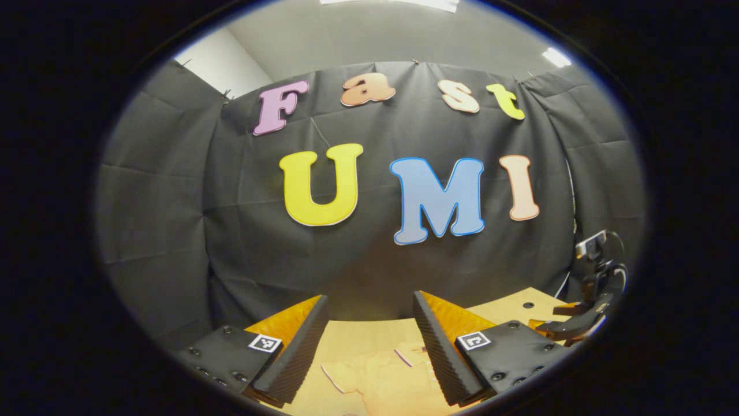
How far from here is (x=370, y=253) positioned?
2.130ft

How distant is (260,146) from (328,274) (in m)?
0.71

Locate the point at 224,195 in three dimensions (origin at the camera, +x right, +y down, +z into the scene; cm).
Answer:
(-71.4, -9.1, 70.3)

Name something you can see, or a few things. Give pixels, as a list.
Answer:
- collar [411,352]

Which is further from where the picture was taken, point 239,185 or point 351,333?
point 239,185

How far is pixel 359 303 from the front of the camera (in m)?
0.64

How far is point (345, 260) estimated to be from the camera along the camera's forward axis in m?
0.65

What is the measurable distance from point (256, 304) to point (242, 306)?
0.400ft

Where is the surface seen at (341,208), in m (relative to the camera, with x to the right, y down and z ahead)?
(-0.101, -0.015, 0.663)

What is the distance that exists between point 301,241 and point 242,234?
1.024 feet

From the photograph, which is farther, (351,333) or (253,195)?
(253,195)

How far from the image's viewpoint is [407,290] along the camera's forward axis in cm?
63.5

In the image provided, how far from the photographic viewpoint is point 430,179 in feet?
2.11

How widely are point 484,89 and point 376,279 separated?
1.21m

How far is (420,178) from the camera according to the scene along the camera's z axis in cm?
64.6

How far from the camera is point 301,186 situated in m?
0.68

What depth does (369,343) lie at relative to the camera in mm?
485

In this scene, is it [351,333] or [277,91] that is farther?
[277,91]
